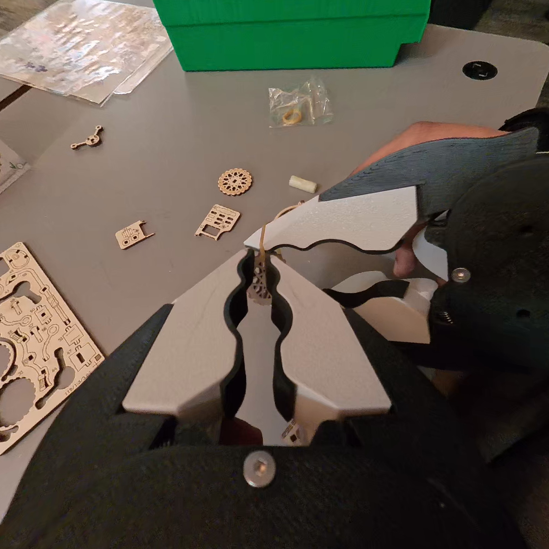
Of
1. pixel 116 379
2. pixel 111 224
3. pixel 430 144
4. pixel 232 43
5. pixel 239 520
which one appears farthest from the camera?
pixel 232 43

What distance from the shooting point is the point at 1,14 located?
2.172m

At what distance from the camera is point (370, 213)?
11.9cm

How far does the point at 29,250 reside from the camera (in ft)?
0.842

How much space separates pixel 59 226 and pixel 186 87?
9.11 inches

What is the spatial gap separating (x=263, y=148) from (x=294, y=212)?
0.185m

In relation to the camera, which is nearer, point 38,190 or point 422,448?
point 422,448

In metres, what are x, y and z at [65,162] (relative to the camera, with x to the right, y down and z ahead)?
(-0.239, -0.127, 0.307)

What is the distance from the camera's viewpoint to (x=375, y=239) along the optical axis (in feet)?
0.399

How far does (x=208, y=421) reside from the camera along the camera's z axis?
0.222 feet

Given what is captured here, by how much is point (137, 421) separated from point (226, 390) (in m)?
0.020

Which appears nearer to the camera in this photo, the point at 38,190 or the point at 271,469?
the point at 271,469

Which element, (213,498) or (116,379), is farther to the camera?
(116,379)

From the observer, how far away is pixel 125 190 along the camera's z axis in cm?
28.3

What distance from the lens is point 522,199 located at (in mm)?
89

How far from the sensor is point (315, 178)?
0.273 metres

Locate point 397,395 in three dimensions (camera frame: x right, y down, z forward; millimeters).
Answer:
(30, 29, 67)

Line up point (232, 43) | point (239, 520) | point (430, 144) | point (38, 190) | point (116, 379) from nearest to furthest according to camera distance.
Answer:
1. point (239, 520)
2. point (116, 379)
3. point (430, 144)
4. point (38, 190)
5. point (232, 43)

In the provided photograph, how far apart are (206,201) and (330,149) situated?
13.8 centimetres

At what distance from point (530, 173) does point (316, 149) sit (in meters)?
0.230

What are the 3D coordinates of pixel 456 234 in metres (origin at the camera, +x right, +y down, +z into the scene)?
(0.065, -0.014, 0.102)

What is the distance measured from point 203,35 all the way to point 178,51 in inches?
1.60

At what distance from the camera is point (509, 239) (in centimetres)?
9.4
